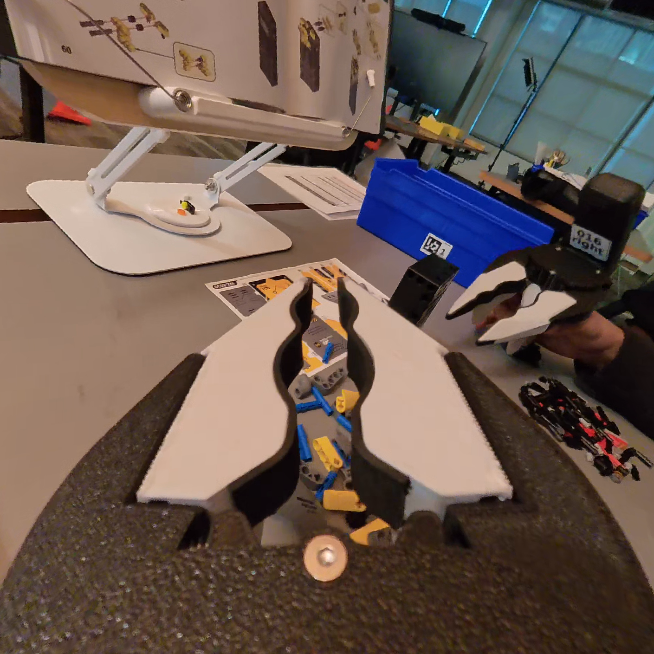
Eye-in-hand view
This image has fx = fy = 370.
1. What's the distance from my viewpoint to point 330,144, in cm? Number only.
38.0
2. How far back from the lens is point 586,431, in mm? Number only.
354
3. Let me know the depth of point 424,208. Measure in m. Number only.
0.535
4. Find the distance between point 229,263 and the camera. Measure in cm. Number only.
37.5
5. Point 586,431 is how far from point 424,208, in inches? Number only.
13.5
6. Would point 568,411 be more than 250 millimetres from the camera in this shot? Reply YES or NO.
YES
